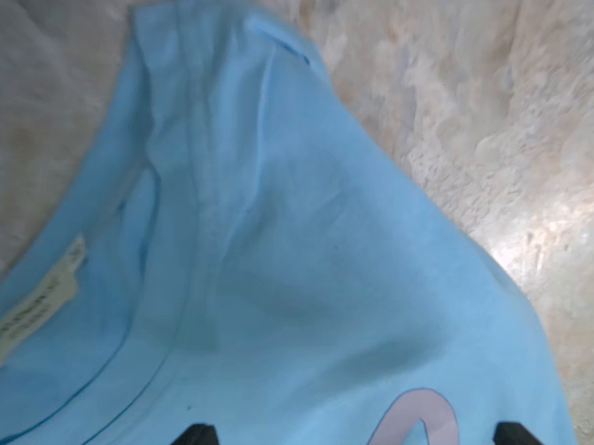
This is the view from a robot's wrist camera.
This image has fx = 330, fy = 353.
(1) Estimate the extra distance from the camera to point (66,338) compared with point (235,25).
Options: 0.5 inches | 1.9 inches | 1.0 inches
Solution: 1.0 inches
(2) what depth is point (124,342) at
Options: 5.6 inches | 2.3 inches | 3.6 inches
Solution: 5.6 inches
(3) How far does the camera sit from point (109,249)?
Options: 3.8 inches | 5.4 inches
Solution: 5.4 inches
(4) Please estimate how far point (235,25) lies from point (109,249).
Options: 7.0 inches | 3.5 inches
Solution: 3.5 inches
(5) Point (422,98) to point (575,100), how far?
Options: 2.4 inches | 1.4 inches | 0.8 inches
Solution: 2.4 inches
